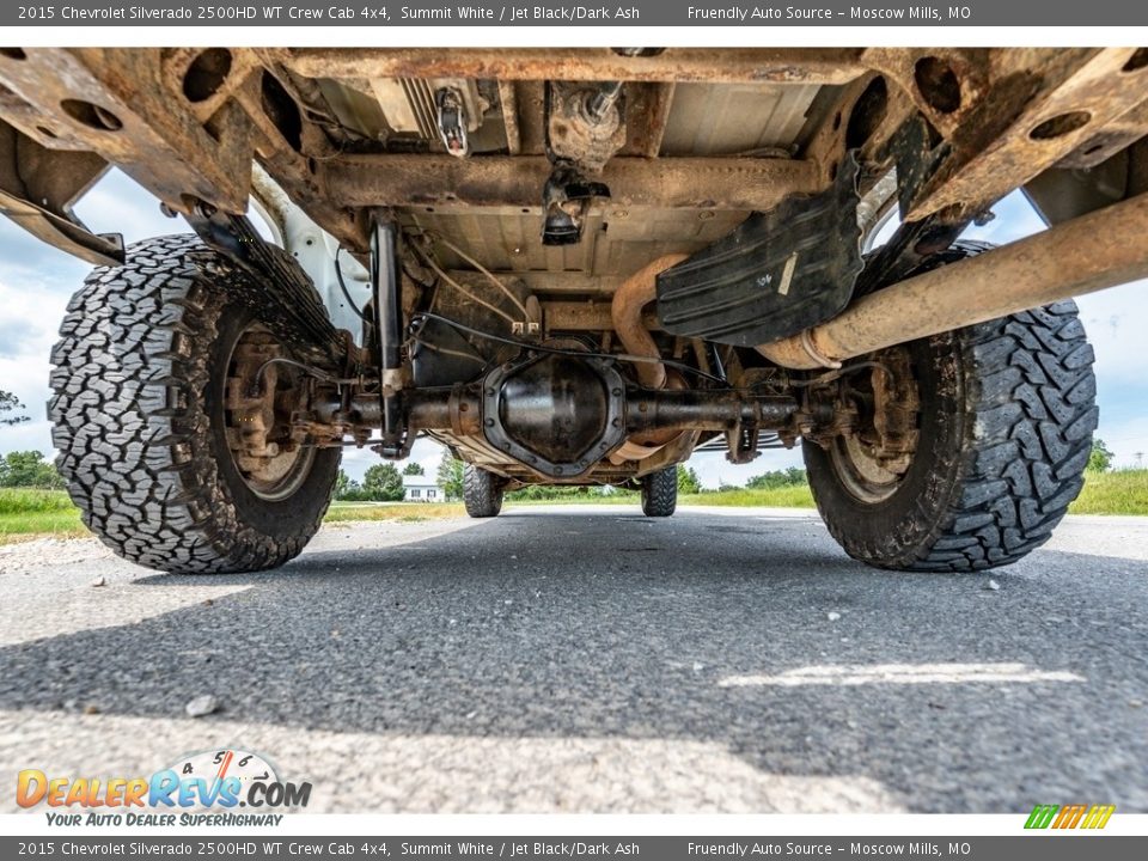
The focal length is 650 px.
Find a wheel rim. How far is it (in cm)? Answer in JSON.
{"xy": [262, 419], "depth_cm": 153.8}
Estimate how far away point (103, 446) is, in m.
1.33
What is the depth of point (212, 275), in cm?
145.6
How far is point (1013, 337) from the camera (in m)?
1.33
